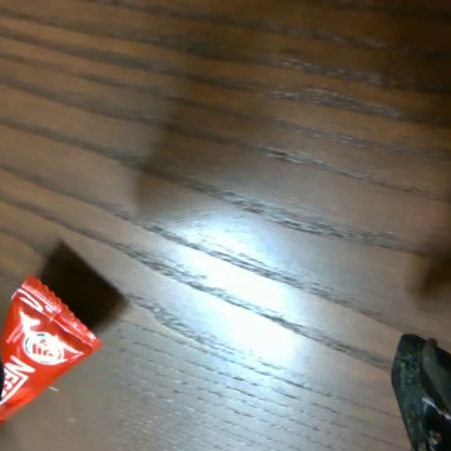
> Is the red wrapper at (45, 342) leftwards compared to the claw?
Yes
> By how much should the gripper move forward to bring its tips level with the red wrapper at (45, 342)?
3.7 cm
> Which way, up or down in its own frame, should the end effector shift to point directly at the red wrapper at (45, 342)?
Down
